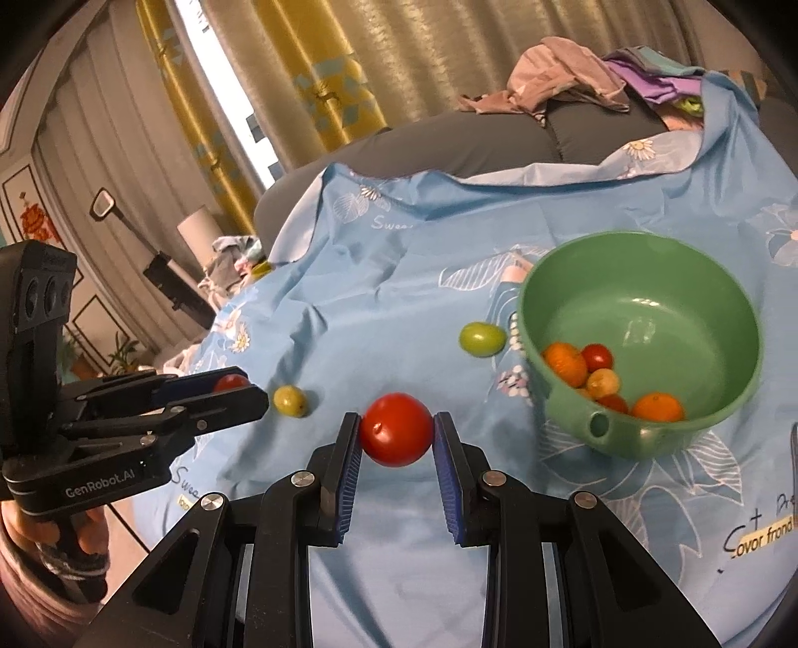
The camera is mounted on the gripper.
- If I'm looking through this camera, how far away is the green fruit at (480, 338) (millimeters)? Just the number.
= 276
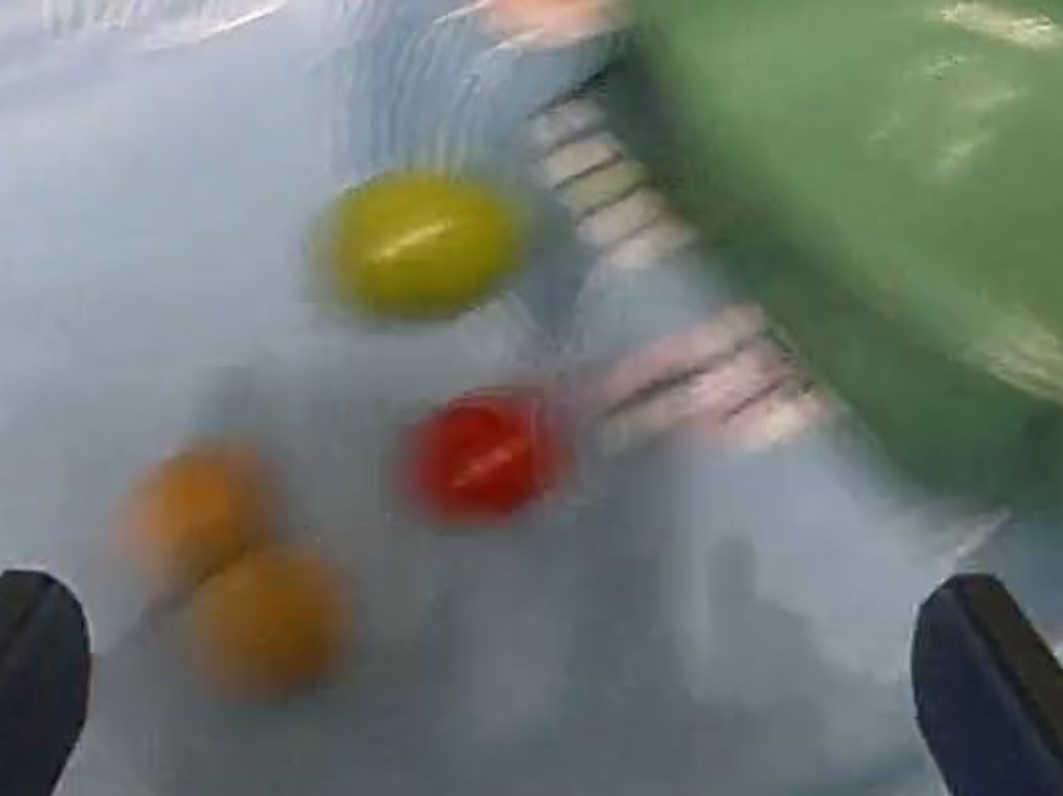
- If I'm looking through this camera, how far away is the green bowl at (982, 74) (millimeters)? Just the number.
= 328
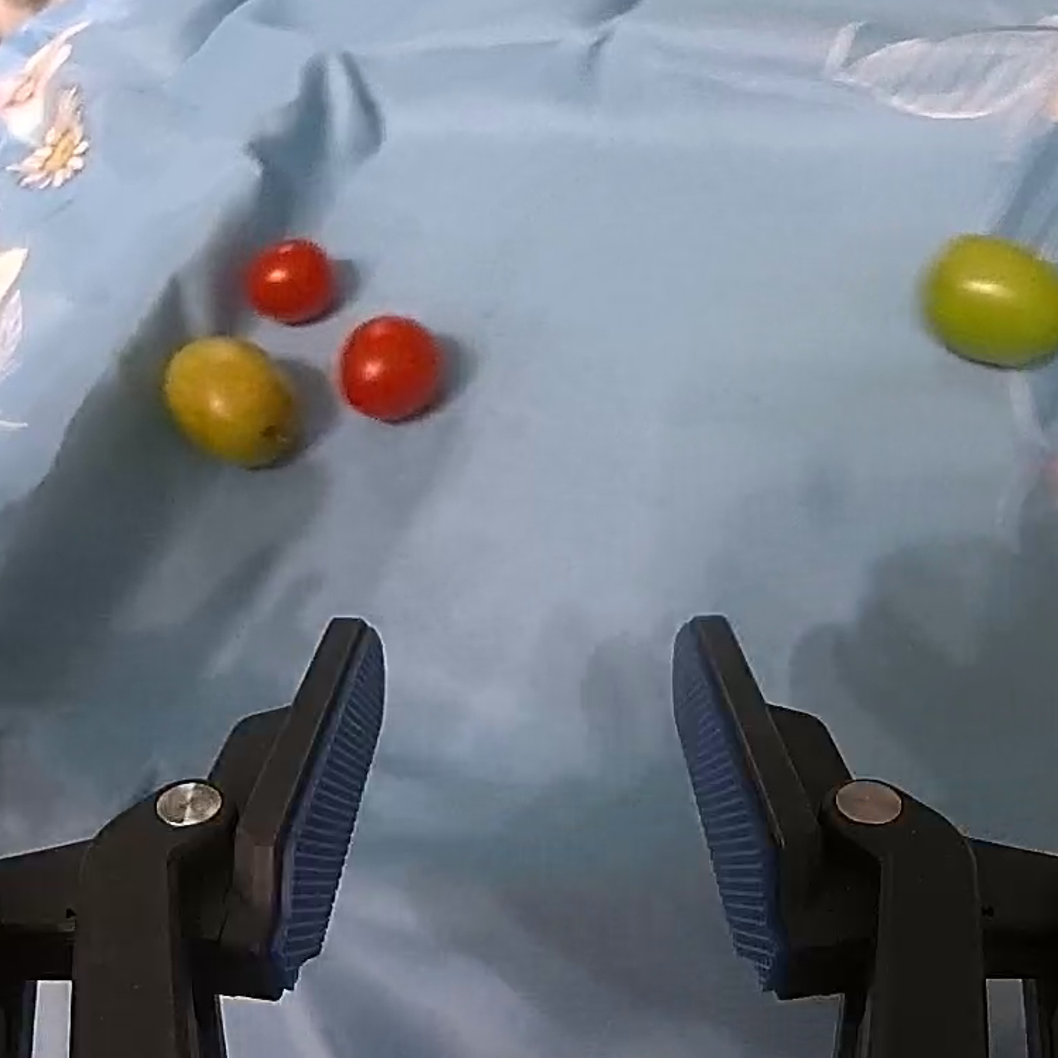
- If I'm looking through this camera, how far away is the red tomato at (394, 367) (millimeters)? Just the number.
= 230
